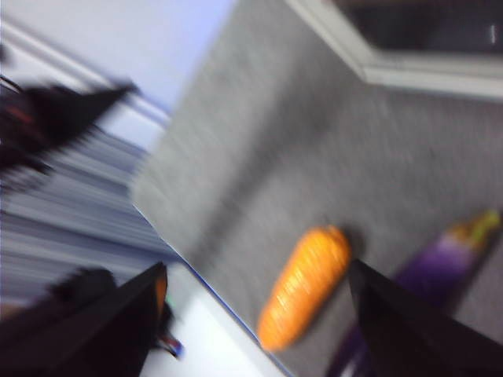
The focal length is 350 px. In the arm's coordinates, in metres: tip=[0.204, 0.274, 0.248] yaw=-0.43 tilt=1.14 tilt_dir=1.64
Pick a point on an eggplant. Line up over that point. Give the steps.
Eggplant: pixel (444, 254)
Spot straight below the gripper: (475, 343)
Offset right in the image ≈ -0.002 m
Offset up in the image ≈ 0.067 m
Image right, in the arm's axes = (cos(yaw), sin(yaw)) = (cos(-0.43), sin(-0.43)) = (0.909, -0.417)
Image up, in the arm's axes = (-sin(yaw), cos(yaw)) = (0.417, 0.909)
Move = offset right * image right + offset up * image up = -0.002 * (0.909, -0.417) + 0.067 * (0.417, 0.909) = (0.026, 0.062) m
New position = tip + move = (0.204, 0.274) + (0.026, 0.062) = (0.230, 0.336) m
Distance to move = sqrt(0.026^2 + 0.062^2) = 0.067 m
Lined up to begin with (within 0.02 m)? 0.067 >= 0.02, so no
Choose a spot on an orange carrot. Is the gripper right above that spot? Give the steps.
Orange carrot: pixel (302, 287)
Spot straight below the gripper: (475, 343)
Offset right in the image ≈ -0.118 m
Offset up in the image ≈ 0.055 m
Image right, in the arm's axes = (cos(yaw), sin(yaw)) = (cos(-0.43), sin(-0.43)) = (0.909, -0.417)
Image up, in the arm's axes = (-sin(yaw), cos(yaw)) = (0.417, 0.909)
Move = offset right * image right + offset up * image up = -0.118 * (0.909, -0.417) + 0.055 * (0.417, 0.909) = (-0.084, 0.099) m
New position = tip + move = (0.204, 0.274) + (-0.084, 0.099) = (0.120, 0.373) m
Distance to move = sqrt((-0.084)^2 + 0.099^2) = 0.130 m
Lined up (within 0.02 m)? 0.130 >= 0.02, so no
